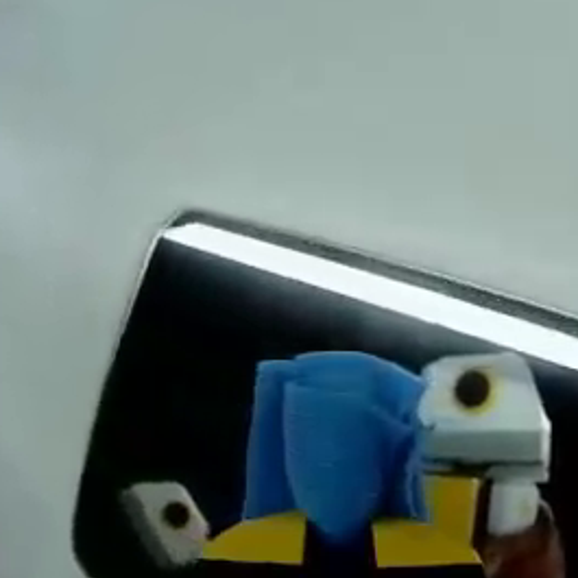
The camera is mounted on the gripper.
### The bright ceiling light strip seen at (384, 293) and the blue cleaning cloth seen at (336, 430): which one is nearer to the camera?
The blue cleaning cloth is closer.

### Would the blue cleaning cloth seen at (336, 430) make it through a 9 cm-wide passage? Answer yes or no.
Yes.

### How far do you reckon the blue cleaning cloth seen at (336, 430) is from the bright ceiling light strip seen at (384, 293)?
roughly 1.9 in

